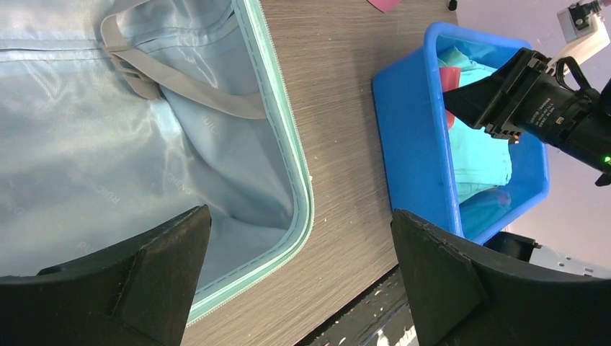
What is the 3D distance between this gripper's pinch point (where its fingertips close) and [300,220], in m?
0.113

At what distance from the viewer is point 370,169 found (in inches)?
19.34

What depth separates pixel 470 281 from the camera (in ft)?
0.254

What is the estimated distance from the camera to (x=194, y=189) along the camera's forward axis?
12.07 inches

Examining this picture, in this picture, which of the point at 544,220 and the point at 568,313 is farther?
the point at 544,220

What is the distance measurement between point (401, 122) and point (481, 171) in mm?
218

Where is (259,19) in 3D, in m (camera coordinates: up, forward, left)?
(0.119, 0.239, 0.035)

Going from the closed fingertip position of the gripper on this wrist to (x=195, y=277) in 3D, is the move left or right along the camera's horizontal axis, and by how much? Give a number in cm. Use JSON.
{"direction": "left", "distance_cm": 4.2}

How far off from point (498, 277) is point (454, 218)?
0.368m

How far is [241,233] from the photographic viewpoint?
29.7cm

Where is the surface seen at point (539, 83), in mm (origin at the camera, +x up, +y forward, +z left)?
(98, 334, -254)

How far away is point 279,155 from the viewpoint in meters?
0.263

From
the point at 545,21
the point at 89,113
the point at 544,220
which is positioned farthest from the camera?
the point at 544,220

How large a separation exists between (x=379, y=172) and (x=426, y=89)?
152 millimetres

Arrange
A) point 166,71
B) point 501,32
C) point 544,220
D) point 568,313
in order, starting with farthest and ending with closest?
point 544,220 > point 501,32 > point 166,71 > point 568,313

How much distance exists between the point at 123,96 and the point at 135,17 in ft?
0.232

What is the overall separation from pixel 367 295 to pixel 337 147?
0.229m

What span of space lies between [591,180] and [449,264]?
2.476 ft

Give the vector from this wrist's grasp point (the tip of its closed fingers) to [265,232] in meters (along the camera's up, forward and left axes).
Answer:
(-0.033, 0.125, 0.032)

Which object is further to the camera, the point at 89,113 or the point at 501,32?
the point at 501,32

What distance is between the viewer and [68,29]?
0.255m

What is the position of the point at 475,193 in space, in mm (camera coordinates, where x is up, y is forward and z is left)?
(-37, 583, -319)

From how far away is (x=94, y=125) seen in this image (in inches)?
10.06

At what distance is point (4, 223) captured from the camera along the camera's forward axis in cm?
22.6

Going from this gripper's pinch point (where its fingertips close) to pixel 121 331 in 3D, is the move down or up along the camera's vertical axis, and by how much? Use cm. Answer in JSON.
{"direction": "down", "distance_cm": 2.1}

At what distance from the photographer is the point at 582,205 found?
64.5cm

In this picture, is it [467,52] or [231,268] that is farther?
[467,52]
